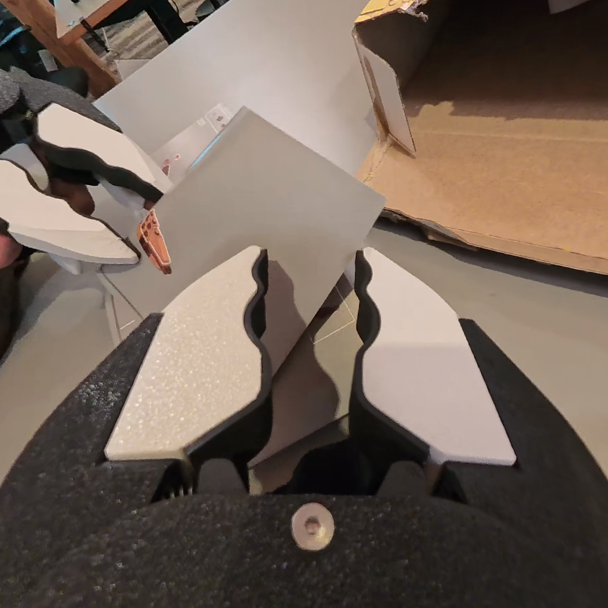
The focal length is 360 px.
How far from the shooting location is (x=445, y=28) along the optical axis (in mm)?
270

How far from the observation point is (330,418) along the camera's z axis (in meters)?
0.182

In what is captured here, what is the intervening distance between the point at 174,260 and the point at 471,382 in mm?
145

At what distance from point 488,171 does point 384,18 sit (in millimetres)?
115

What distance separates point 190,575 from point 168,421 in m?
0.027

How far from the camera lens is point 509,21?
9.57 inches

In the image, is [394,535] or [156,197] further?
[156,197]

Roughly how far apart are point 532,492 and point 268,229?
12.5 cm

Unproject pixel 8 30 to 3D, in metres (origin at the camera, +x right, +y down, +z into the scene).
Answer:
(-2.280, -2.130, 2.686)

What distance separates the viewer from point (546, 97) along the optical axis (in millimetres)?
205

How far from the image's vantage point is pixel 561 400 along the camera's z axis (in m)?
0.147

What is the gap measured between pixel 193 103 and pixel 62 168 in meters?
0.223

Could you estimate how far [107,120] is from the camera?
206 mm

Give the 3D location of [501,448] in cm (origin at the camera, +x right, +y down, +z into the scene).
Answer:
(3.5, 2.5, 6.6)

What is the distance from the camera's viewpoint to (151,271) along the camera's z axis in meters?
0.186

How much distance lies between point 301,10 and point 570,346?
0.440m

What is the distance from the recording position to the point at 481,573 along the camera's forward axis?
4.8cm

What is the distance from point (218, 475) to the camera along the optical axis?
0.201 feet

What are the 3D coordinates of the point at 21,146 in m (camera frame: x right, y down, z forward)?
(-0.163, -0.092, 0.206)
